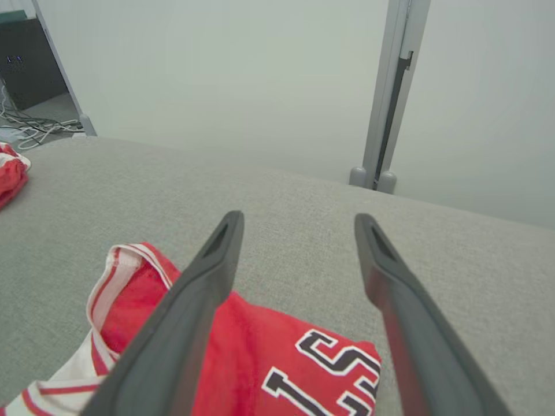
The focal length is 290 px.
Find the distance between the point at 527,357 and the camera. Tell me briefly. Its depth is about 7.9 inches.
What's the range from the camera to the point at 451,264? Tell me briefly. It's about 11.0 inches away.
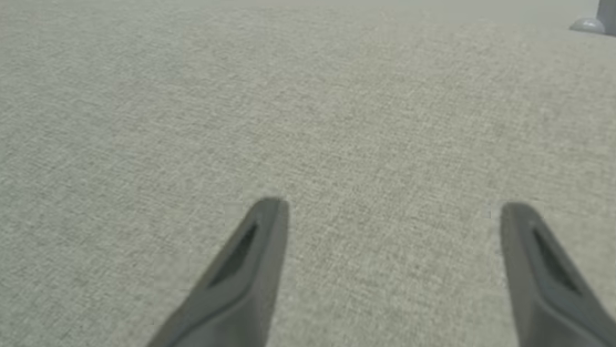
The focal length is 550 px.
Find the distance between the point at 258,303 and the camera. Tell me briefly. Its depth is about 3.5 inches.
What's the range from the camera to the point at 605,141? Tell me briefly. It's about 8.1 inches away.
